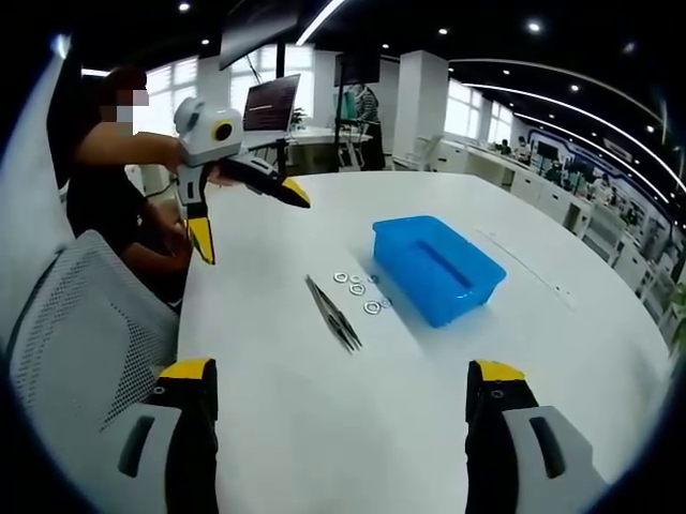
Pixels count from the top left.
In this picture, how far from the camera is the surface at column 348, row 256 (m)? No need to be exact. 0.34 m
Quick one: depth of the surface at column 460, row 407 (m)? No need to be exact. 0.16 m
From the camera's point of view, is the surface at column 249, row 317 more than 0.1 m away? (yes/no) yes
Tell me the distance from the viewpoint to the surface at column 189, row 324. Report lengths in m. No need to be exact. 0.21 m
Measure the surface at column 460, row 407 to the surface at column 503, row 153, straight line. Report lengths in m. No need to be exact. 5.85 m
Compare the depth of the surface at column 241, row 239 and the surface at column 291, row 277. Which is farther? the surface at column 241, row 239
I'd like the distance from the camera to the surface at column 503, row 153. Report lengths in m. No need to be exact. 3.90 m
